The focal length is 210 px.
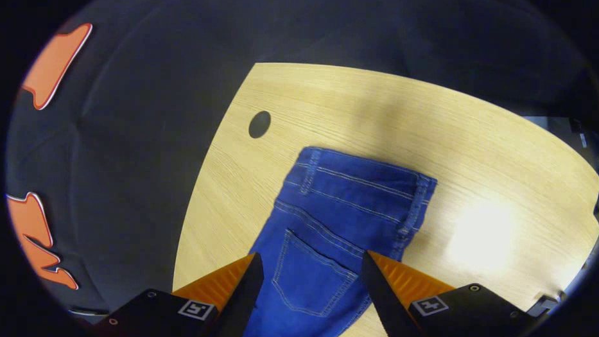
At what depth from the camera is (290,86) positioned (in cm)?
34.8

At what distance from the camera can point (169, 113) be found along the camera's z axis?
1.115ft

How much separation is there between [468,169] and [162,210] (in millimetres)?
581

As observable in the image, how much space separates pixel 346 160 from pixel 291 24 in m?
0.423

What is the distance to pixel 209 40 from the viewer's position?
0.312m

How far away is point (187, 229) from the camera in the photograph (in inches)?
18.19

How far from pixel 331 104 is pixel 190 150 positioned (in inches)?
12.93

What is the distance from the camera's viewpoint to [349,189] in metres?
0.219

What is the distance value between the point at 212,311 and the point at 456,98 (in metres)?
0.296

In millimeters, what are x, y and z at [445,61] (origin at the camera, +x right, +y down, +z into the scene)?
(461, -394, 448)

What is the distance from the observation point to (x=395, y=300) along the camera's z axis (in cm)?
7.3

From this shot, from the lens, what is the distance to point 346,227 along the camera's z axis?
211 mm

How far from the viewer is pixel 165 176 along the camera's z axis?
0.392 meters

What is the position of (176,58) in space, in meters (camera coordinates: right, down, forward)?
(-0.234, -0.236, 0.286)

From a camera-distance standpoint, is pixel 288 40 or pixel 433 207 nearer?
pixel 433 207

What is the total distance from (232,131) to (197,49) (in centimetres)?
21.8

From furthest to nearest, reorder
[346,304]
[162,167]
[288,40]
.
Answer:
[288,40]
[162,167]
[346,304]

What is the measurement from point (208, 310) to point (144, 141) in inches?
15.52

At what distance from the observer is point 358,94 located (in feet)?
0.850

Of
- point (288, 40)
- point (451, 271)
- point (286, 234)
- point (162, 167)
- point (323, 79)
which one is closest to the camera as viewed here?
point (451, 271)

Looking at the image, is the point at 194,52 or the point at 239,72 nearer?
the point at 194,52

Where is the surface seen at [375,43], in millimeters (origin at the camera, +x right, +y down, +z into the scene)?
(210, -405, 456)
